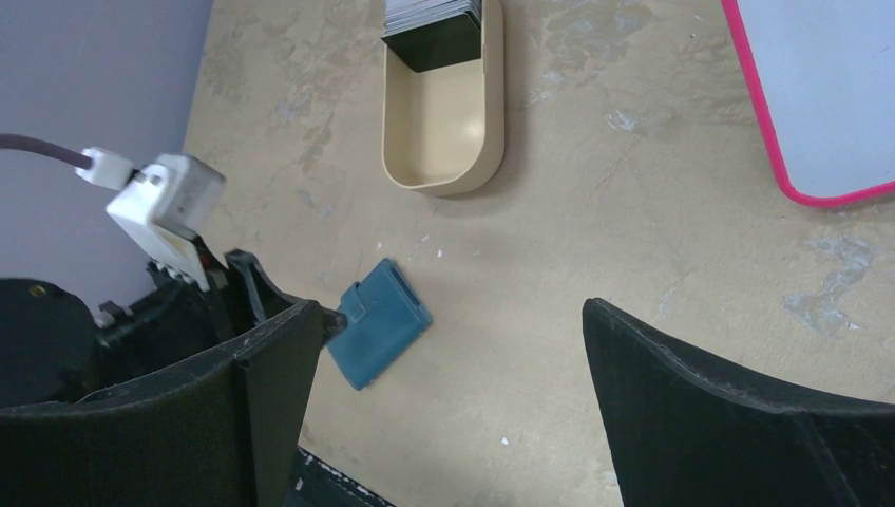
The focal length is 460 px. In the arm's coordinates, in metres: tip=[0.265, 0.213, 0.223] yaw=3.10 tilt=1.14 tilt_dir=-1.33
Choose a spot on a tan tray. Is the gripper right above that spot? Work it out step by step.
Tan tray: at (442, 116)
Where the gripper would land: (611, 323)
Gap right in the picture ≈ -0.137 m
Gap up in the picture ≈ 0.189 m
Picture right, in the arm's axes = (cos(yaw), sin(yaw)) = (cos(3.10), sin(3.10)) = (-0.999, 0.042)
Picture up, in the arm's axes = (-sin(yaw), cos(yaw)) = (-0.042, -0.999)
Move = gap right · picture right + gap up · picture up = -0.137 · (-0.999, 0.042) + 0.189 · (-0.042, -0.999) = (0.129, -0.195) m
New position = tip + move = (0.265, 0.213) + (0.129, -0.195) = (0.394, 0.018) m
Length of the move = √(0.129² + (-0.195)²) = 0.234 m
Lined up (within 0.02 m)? 0.234 ≥ 0.02, so no
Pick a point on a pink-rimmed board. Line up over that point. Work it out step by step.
Pink-rimmed board: at (815, 44)
Where the gripper would land: (611, 323)
Gap right in the picture ≈ 0.123 m
Gap up in the picture ≈ 0.129 m
Picture right, in the arm's axes = (cos(yaw), sin(yaw)) = (cos(3.10), sin(3.10)) = (-0.999, 0.042)
Picture up, in the arm's axes = (-sin(yaw), cos(yaw)) = (-0.042, -0.999)
Move = gap right · picture right + gap up · picture up = 0.123 · (-0.999, 0.042) + 0.129 · (-0.042, -0.999) = (-0.128, -0.124) m
New position = tip + move = (0.265, 0.213) + (-0.128, -0.124) = (0.137, 0.089) m
Length of the move = √((-0.128)² + (-0.124)²) = 0.178 m
Lined up before moving (within 0.02 m)? 0.178 ≥ 0.02, so no
